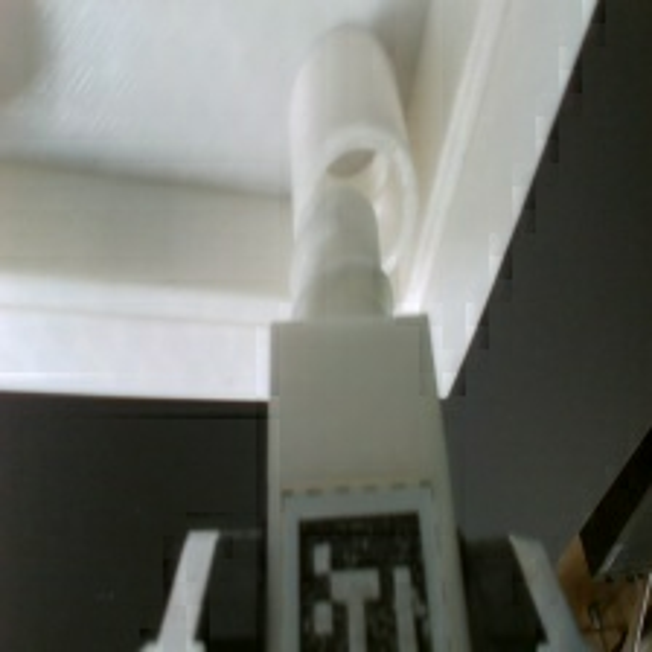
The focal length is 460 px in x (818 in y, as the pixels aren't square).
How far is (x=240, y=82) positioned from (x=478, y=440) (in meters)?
0.158

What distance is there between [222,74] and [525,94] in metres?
0.080

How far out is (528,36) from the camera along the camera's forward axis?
0.106 meters

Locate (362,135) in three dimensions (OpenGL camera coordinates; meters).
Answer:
(0.008, 0.026, -0.113)

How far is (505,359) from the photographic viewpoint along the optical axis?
204 mm

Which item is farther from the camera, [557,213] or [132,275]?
[557,213]

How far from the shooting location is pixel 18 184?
0.131 metres

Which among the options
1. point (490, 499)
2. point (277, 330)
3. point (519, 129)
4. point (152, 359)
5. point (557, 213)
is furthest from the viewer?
point (490, 499)

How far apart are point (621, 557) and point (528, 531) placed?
87.2 centimetres

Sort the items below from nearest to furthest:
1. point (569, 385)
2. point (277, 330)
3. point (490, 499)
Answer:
point (277, 330) → point (569, 385) → point (490, 499)

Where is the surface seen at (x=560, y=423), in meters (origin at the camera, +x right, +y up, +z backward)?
(0.115, -0.029, -0.232)

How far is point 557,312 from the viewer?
195 millimetres

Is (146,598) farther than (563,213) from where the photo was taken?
Yes

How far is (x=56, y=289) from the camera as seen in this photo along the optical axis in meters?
0.122

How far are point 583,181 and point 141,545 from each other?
22.1cm

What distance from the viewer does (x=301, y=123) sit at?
12.4cm

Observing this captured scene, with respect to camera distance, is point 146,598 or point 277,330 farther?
point 146,598

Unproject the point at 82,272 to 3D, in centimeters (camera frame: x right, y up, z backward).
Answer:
(-6.6, 0.7, -12.3)

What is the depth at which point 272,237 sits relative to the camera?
0.142 metres

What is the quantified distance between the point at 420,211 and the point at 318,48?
0.038m

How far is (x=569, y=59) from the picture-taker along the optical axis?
109 millimetres

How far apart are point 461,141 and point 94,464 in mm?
173

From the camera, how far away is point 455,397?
0.696 feet
